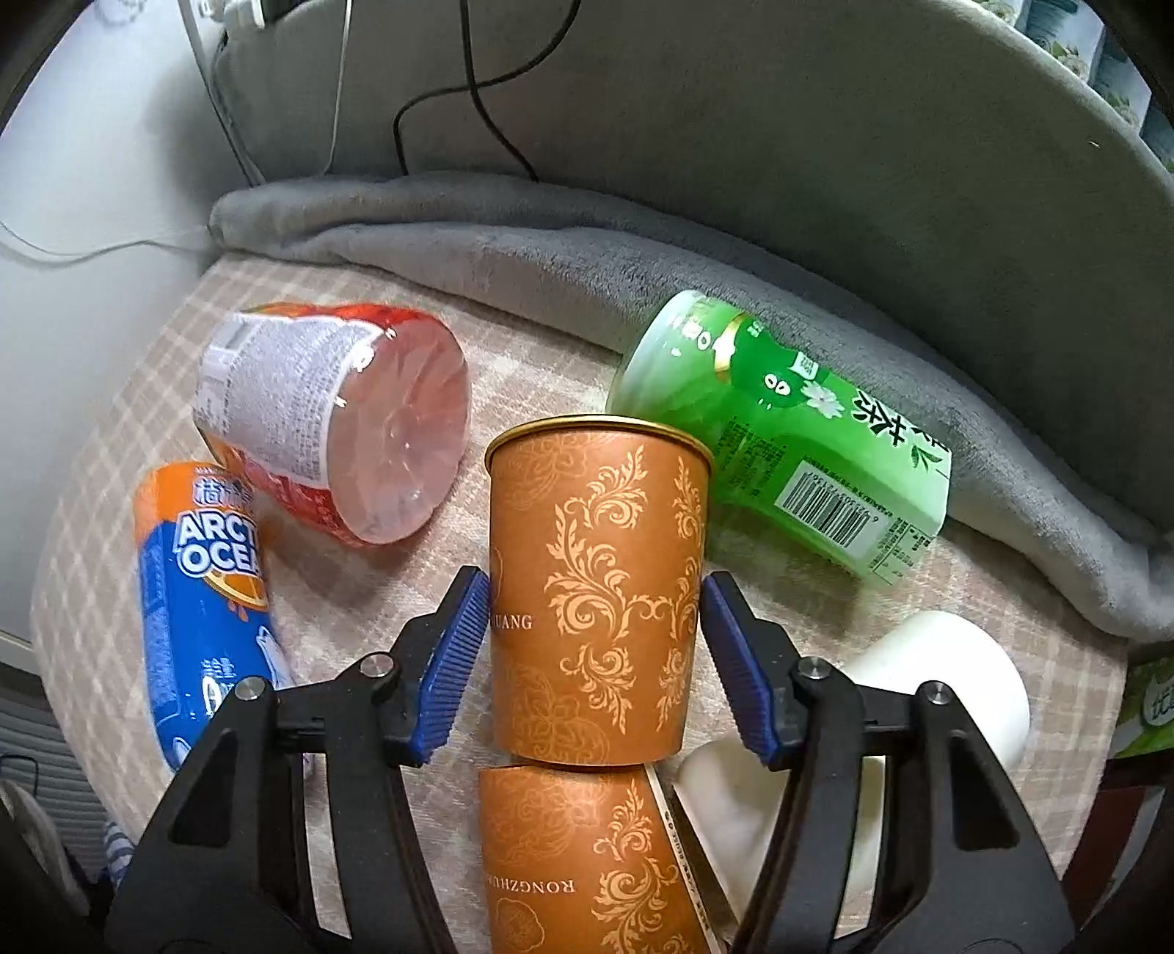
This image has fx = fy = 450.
1. How wide should I open the fingers to get around the orange cup at (596, 505)? Use a full sentence.
The physical width of the orange cup at (596, 505) comes out to 5.2 centimetres.
2. Which is further into the scene, the white cup at (731, 800) or the grey blanket at (580, 263)? Use a full sentence.
Of the white cup at (731, 800) and the grey blanket at (580, 263), the more distant from the viewpoint is the grey blanket.
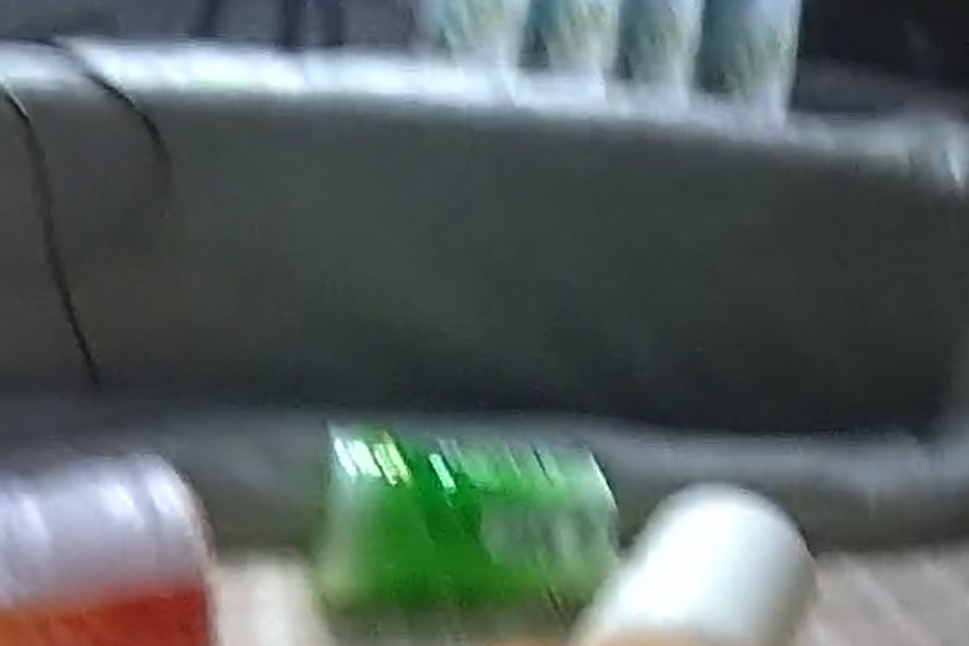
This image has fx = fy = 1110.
3. How wide should I open the fingers to get around the green bottle? Use a full sentence.
The physical width of the green bottle comes out to 6.7 centimetres.
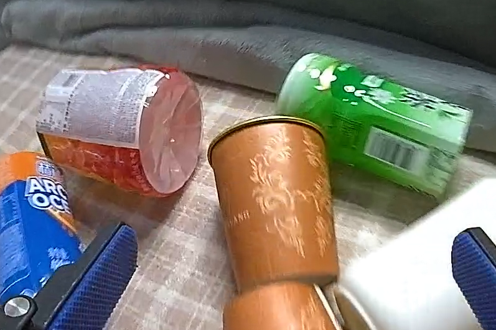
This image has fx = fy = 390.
4. How wide should I open the fingers to get around the green cup at (386, 128)? Use a full sentence.
The physical width of the green cup at (386, 128) comes out to 5.7 centimetres.
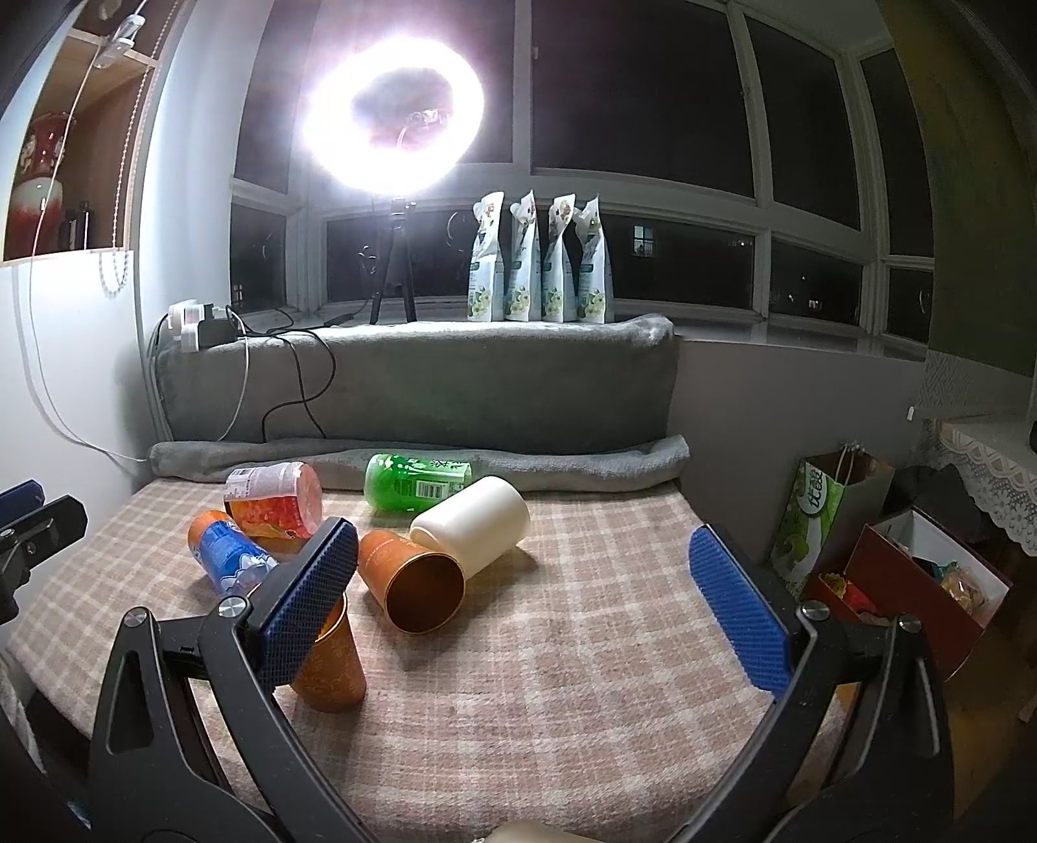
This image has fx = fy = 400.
5. How wide should I open the fingers to get around the white cup at (480, 522)? Use a full sentence.
The physical width of the white cup at (480, 522) comes out to 6.9 centimetres.
